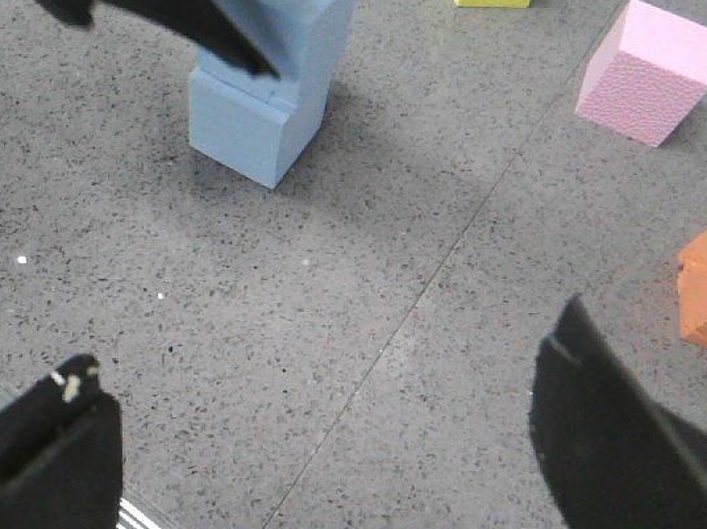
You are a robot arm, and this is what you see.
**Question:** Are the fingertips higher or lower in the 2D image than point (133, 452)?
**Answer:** higher

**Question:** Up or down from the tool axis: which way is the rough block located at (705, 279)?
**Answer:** down

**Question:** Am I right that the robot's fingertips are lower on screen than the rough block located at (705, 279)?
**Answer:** yes

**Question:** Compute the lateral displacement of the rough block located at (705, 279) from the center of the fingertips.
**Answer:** 0.215 meters to the right

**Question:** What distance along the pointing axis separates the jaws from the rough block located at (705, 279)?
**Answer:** 0.231 meters

